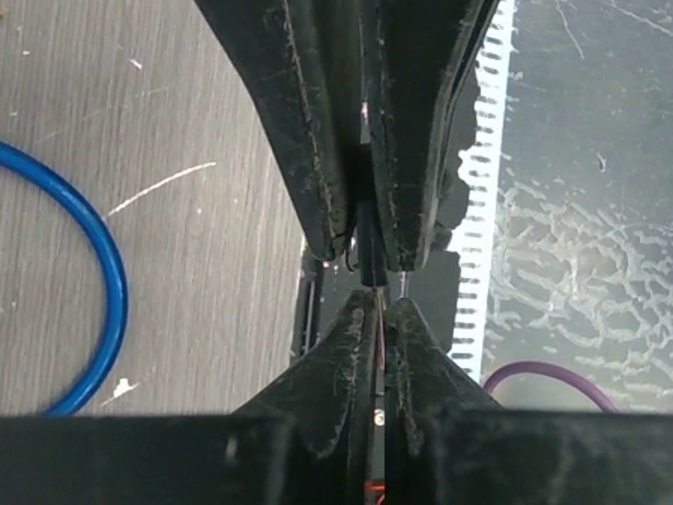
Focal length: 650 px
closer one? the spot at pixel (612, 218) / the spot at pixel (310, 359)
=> spot at pixel (310, 359)
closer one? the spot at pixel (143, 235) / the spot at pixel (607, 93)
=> spot at pixel (143, 235)
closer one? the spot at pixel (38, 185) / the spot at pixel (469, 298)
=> spot at pixel (38, 185)
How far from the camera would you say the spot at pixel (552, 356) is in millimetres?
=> 492
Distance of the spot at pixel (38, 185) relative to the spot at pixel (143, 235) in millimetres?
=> 62
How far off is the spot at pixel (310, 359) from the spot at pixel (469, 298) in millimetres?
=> 377
